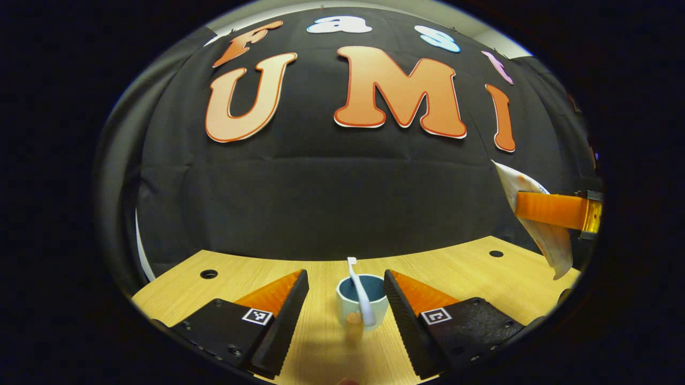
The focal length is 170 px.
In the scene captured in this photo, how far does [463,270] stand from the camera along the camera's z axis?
35.3cm

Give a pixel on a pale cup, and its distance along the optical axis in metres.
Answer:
(343,308), 0.204 metres

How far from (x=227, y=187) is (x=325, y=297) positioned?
1.388ft

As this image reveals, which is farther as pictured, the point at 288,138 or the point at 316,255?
the point at 316,255

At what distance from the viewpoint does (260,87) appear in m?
0.349

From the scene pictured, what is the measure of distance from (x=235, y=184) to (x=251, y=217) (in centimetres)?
11.9

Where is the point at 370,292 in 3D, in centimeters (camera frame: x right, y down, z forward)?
(4.6, 18.5, 25.1)

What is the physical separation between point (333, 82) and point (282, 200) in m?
0.389

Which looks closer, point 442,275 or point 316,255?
point 442,275

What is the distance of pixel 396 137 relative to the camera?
39.9 cm

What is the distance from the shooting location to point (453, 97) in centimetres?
35.0

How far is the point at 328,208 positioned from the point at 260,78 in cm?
48.8

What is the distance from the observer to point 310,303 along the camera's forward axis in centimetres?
29.8

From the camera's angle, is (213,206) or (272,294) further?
(213,206)

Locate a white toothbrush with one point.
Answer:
(359, 291)

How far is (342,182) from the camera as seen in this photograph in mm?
426

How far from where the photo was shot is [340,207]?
17.41 inches

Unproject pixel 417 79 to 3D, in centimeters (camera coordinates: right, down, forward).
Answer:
(21.1, -38.2, 34.2)

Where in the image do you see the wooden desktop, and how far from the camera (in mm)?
[471,272], 329 mm

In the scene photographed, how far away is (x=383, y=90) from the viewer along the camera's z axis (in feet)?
1.165
